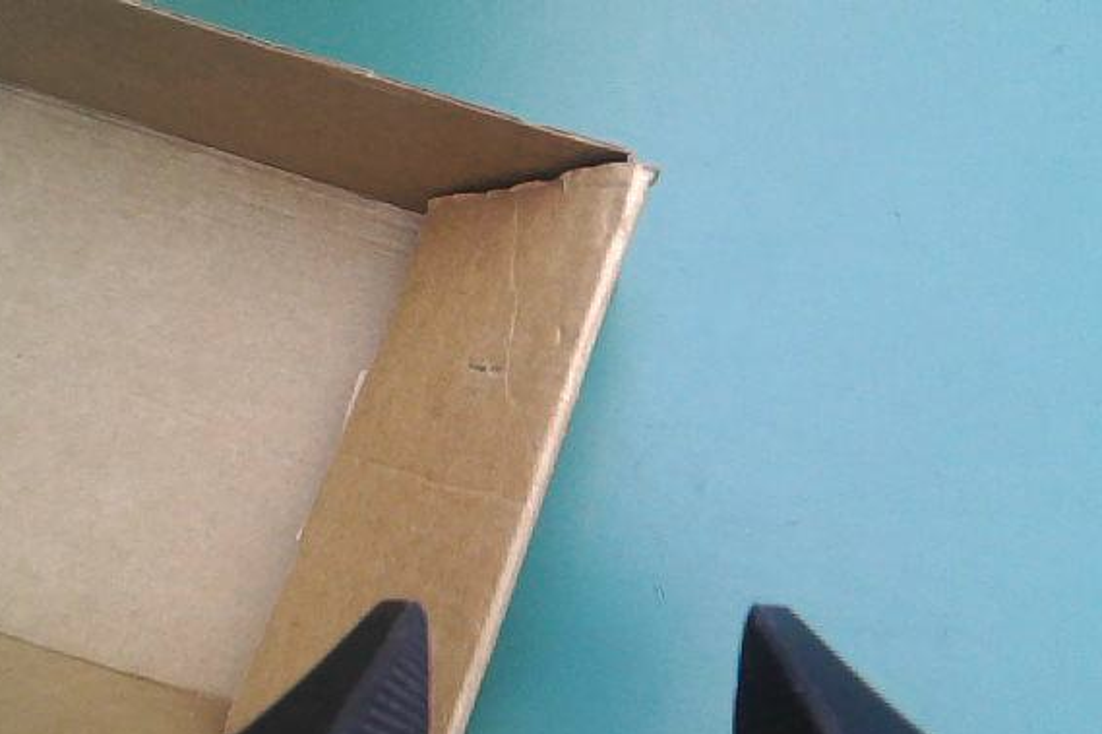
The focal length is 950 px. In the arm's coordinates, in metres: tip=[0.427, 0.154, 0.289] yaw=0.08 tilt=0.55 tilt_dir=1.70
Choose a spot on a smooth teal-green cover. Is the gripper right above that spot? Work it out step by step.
Smooth teal-green cover: at (887, 405)
Spot straight below the gripper: (589, 630)
Gap right in the picture ≈ 0.102 m
Gap up in the picture ≈ 0.078 m
Picture right, in the arm's axes = (cos(yaw), sin(yaw)) = (cos(0.08), sin(0.08)) = (0.997, 0.080)
Picture up, in the arm's axes = (-sin(yaw), cos(yaw)) = (-0.080, 0.997)
Move = gap right × picture right + gap up × picture up = 0.102 × (0.997, 0.080) + 0.078 × (-0.080, 0.997) = (0.095, 0.086) m
New position = tip + move = (0.427, 0.154) + (0.095, 0.086) = (0.522, 0.240) m
Length of the move = √(0.095² + 0.086²) = 0.128 m
Lined up (within 0.02 m)? 0.128 ≥ 0.02, so no
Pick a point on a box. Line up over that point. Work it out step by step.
Box: at (285, 295)
Spot straight below the gripper: (589, 630)
Gap right in the picture ≈ -0.104 m
Gap up in the picture ≈ 0.110 m
Picture right, in the arm's axes = (cos(yaw), sin(yaw)) = (cos(0.08), sin(0.08)) = (0.997, 0.080)
Picture up, in the arm's axes = (-sin(yaw), cos(yaw)) = (-0.080, 0.997)
Move = gap right × picture right + gap up × picture up = -0.104 × (0.997, 0.080) + 0.110 × (-0.080, 0.997) = (-0.112, 0.101) m
New position = tip + move = (0.427, 0.154) + (-0.112, 0.101) = (0.315, 0.255) m
Length of the move = √((-0.112)² + 0.101²) = 0.151 m
Lined up to begin with (within 0.02 m)? 0.151 ≥ 0.02, so no
